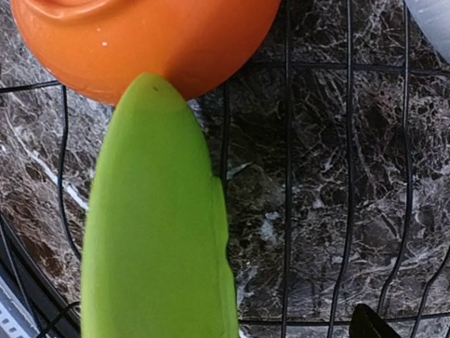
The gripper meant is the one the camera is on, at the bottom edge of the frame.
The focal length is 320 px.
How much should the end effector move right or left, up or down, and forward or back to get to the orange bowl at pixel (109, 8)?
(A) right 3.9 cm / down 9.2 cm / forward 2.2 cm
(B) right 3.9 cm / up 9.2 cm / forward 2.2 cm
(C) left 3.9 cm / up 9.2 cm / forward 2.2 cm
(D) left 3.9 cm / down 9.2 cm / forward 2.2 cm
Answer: C
